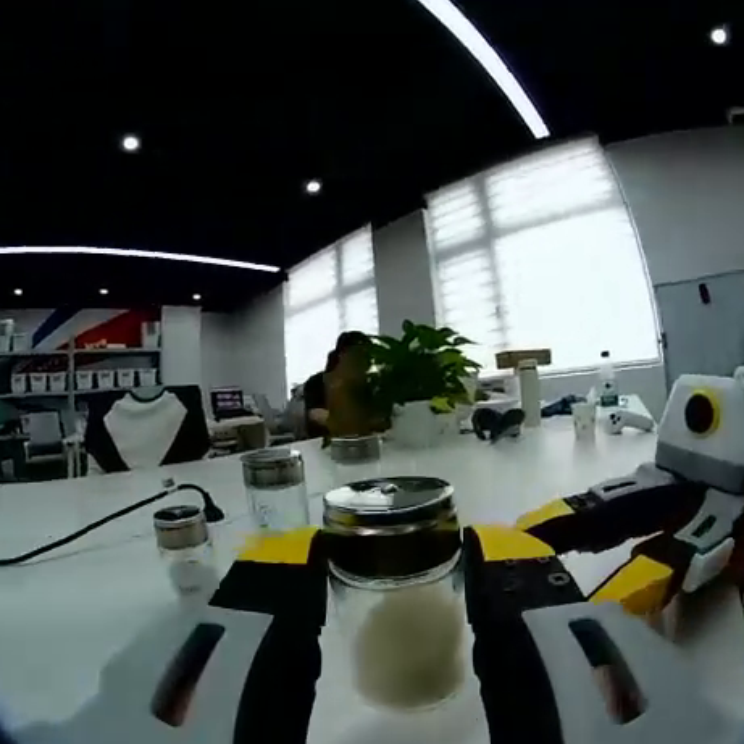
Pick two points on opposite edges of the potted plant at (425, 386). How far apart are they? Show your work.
Physical size ≈ 31.7 cm
Opposite edges: (369, 375), (471, 395)
Size in pixels = √((471 − 369)² + (395 − 375)²) = 104 px
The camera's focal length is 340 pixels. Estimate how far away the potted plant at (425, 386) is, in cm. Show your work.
Depth = focal length × physical size ÷ size in pixels = 340 × 31.7 ÷ 104 = 103.6 cm
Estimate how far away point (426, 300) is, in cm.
287.9
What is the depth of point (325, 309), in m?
3.79
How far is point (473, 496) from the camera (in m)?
0.47
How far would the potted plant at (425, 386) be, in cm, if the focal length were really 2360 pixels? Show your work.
Depth = focal length × physical size ÷ size in pixels = 2360 × 31.7 ÷ 104 = 719.3 cm
